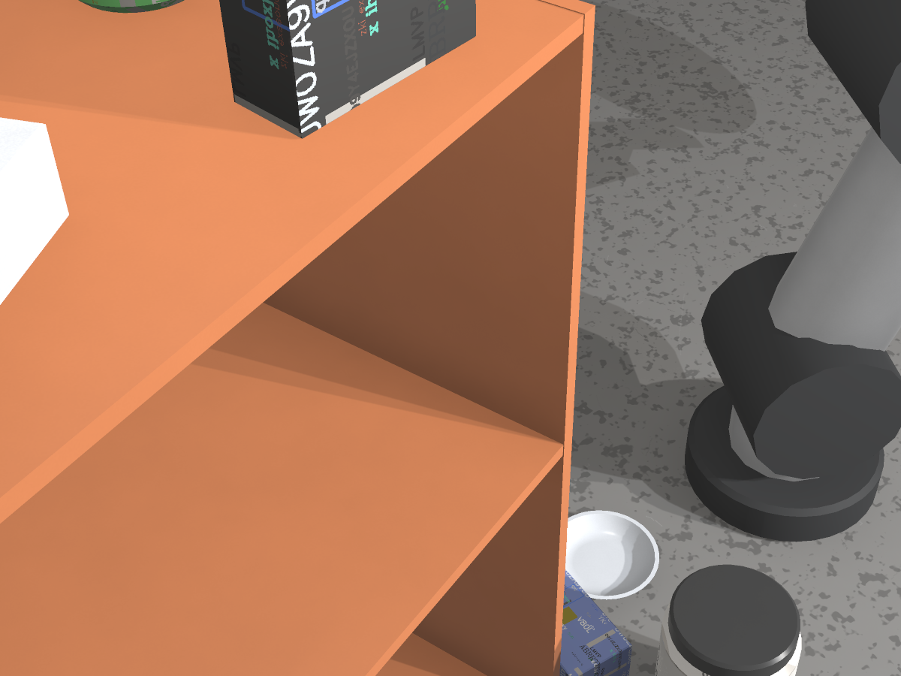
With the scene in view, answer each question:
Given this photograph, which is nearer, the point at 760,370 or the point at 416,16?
the point at 416,16

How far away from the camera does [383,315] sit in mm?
744

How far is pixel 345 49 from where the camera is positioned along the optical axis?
48.5 cm

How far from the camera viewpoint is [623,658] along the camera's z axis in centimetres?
89.0

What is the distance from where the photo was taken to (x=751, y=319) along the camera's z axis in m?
0.945

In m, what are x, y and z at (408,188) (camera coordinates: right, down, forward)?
(-0.020, -0.072, 0.673)

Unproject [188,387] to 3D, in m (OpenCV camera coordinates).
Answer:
(-0.142, 0.027, 0.754)

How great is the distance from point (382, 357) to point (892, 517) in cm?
44.5

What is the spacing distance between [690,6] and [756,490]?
29.40 inches

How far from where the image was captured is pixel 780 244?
124.0 cm

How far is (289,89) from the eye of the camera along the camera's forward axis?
0.479 metres

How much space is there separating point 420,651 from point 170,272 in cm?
53.8

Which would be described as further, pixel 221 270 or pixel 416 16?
pixel 416 16

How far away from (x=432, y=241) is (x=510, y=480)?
12.6 centimetres

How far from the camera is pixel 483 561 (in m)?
0.827

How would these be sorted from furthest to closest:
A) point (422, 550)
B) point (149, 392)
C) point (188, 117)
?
point (422, 550), point (188, 117), point (149, 392)

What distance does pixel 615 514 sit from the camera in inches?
39.16
